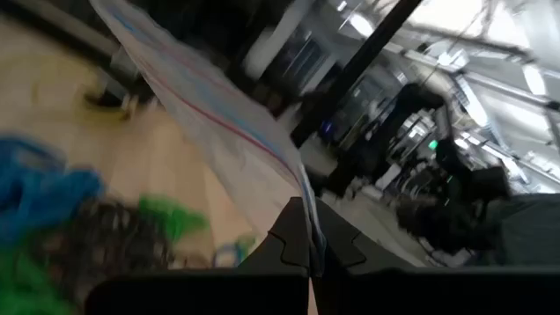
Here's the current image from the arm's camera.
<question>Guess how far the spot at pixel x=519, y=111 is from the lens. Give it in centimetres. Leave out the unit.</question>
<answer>352.3</answer>
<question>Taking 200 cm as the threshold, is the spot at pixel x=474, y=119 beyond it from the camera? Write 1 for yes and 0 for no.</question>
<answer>1</answer>
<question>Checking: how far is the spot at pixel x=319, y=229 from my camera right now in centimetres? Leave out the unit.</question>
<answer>8.0</answer>
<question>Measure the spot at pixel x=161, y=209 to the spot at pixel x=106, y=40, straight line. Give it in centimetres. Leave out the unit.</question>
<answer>47.2</answer>
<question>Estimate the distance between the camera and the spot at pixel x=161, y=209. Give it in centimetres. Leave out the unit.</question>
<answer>31.9</answer>
